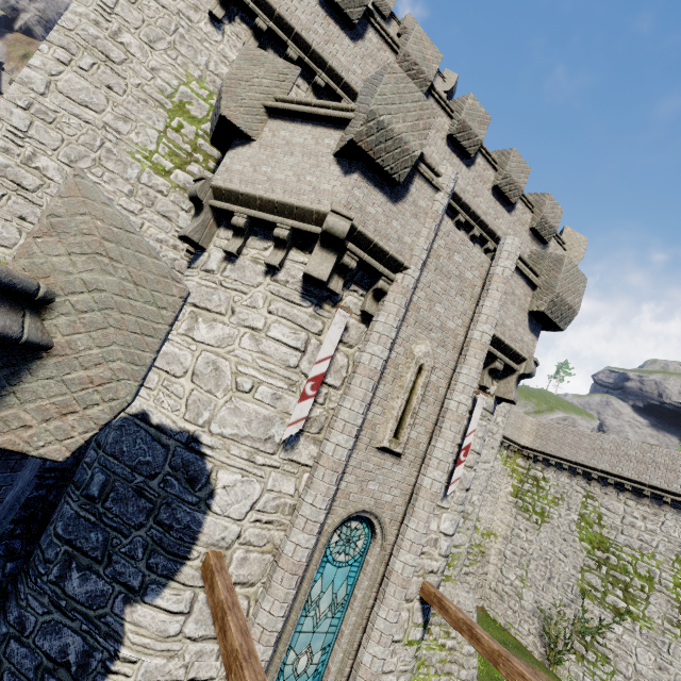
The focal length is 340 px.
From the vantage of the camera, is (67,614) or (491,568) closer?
(67,614)

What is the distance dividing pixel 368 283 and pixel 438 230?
8.46 feet

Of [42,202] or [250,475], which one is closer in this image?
[250,475]

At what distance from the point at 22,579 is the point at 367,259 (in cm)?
902

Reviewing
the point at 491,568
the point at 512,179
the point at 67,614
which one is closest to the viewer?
the point at 67,614

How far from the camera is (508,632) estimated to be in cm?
2486

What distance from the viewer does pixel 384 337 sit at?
23.6 feet

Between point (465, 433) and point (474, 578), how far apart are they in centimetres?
2470

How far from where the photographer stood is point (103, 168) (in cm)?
791

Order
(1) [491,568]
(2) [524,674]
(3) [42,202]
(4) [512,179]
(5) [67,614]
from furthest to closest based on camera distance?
1. (1) [491,568]
2. (4) [512,179]
3. (3) [42,202]
4. (2) [524,674]
5. (5) [67,614]

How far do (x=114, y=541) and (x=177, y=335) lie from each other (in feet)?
12.9

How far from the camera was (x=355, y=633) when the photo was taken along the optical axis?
7.56m

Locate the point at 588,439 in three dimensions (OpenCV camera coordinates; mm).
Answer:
(19063, 7633, 26125)

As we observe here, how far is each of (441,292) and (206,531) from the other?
729 cm

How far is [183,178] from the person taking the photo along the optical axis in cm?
875

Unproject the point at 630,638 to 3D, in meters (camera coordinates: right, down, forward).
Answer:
(17.44, 17.96, 20.48)

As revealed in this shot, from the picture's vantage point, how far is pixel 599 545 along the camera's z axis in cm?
2342

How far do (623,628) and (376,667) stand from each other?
78.5 ft

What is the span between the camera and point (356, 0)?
10.2m

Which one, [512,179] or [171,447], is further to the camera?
[512,179]

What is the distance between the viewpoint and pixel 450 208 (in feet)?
44.0

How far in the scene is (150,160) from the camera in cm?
838

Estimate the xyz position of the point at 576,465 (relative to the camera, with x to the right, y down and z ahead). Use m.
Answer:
(18.15, 9.63, 26.22)
